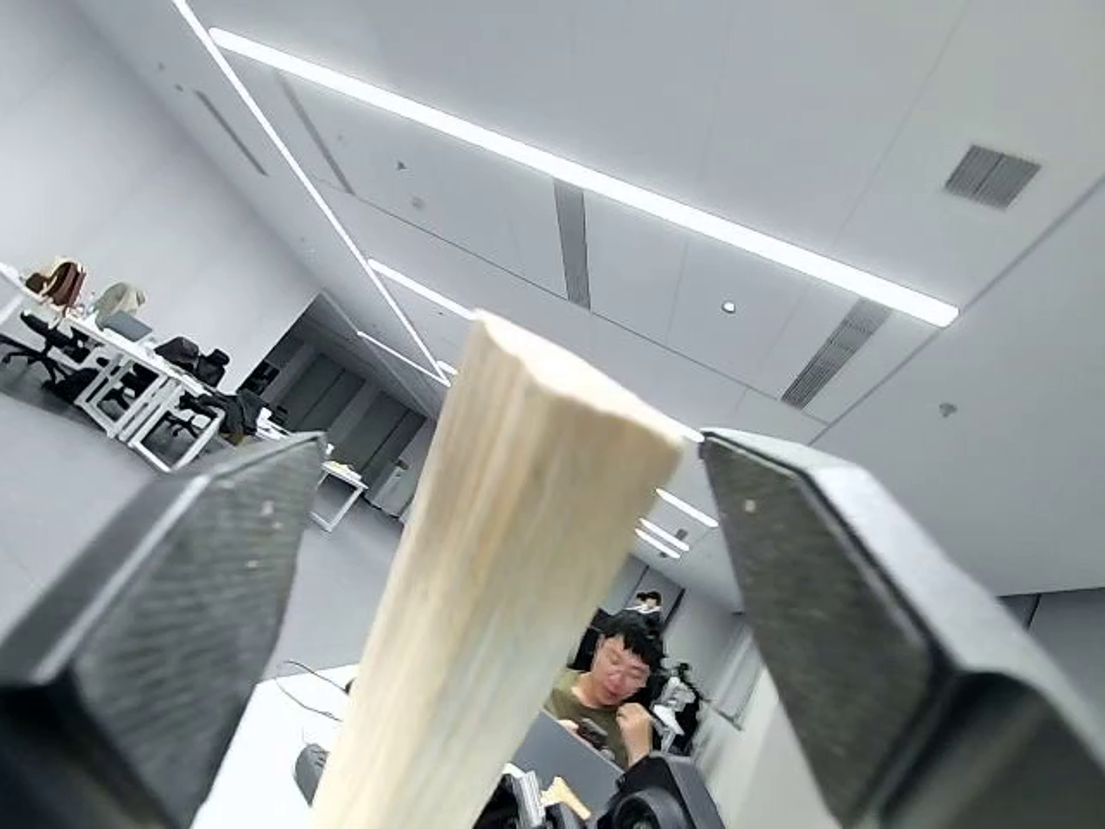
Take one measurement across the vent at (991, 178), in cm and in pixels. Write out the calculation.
Physical size ≈ 15.1 cm
Edges: (984, 204), (999, 153)
Apparent size = √((999 - 984)² + (204 - 153)²) = 53 px
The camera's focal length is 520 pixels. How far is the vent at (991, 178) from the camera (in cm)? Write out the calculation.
Distance from the camera = focal length · physical size / apparent size = 520 · 15.1 / 53 = 148.2 cm
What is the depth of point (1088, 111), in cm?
130.5
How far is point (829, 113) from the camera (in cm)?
164.7
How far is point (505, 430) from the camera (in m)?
0.092
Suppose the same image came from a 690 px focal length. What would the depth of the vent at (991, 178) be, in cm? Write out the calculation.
Distance from the camera = focal length · physical size / apparent size = 690 · 15.1 / 53 = 196.6 cm
